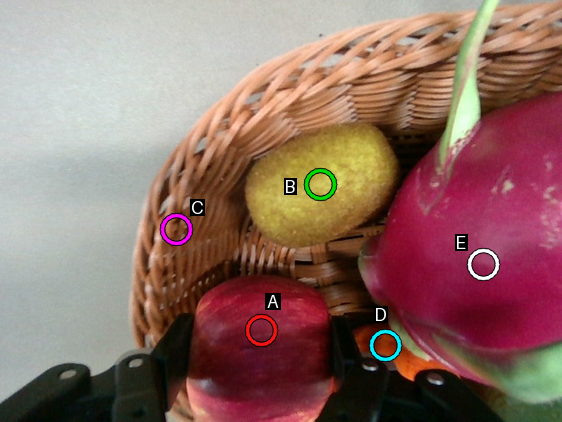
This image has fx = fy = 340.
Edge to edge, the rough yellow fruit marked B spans 4.6 centimetres.
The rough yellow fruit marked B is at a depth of 13.5 centimetres.
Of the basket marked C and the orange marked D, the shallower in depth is the basket.
